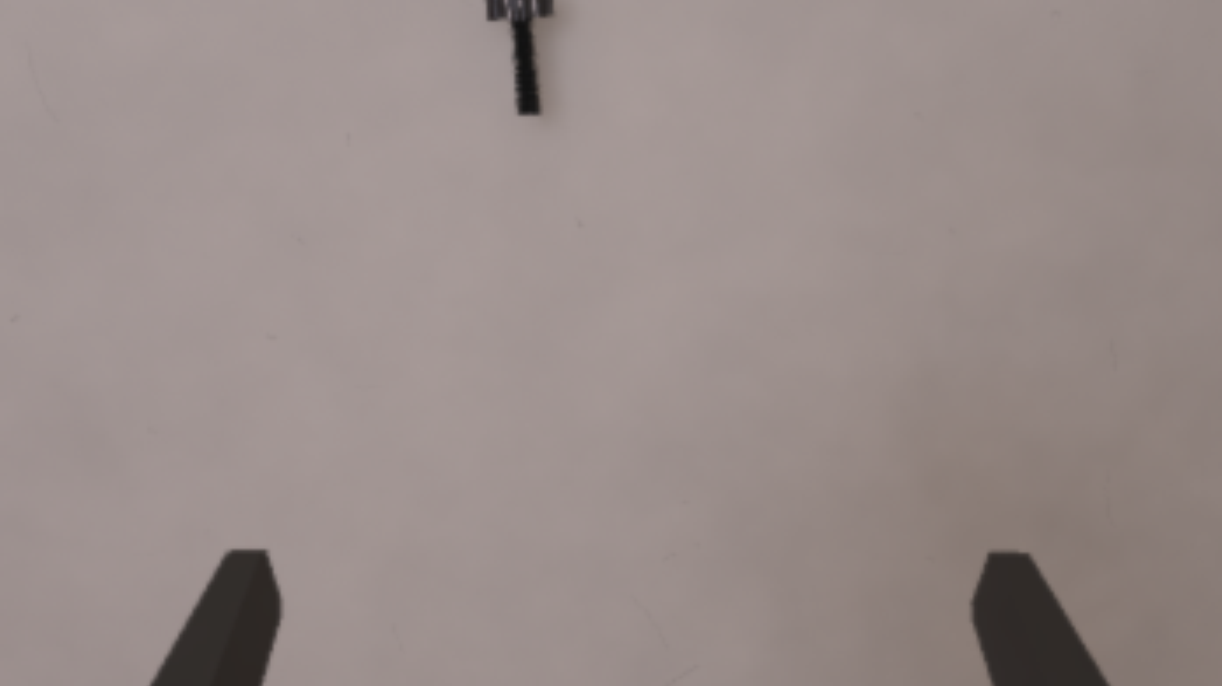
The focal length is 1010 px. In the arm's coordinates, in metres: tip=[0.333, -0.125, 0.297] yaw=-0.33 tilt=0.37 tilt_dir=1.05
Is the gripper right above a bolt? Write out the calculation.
Bolt: at (523, 40)
Going straight down, the gripper lands at: (562, 174)
Gap right in the picture ≈ -0.013 m
Gap up in the picture ≈ 0.050 m
Picture right, in the arm's axes = (cos(yaw), sin(yaw)) = (cos(-0.33), sin(-0.33)) = (0.946, -0.324)
Picture up, in the arm's axes = (-sin(yaw), cos(yaw)) = (0.324, 0.946)
Move = gap right × picture right + gap up × picture up = -0.013 × (0.946, -0.324) + 0.050 × (0.324, 0.946) = (0.004, 0.052) m
New position = tip + move = (0.333, -0.125) + (0.004, 0.052) = (0.337, -0.073) m
Distance to move = √(0.004² + 0.052²) = 0.052 m
Lined up (within 0.02 m)? 0.052 ≥ 0.02, so no
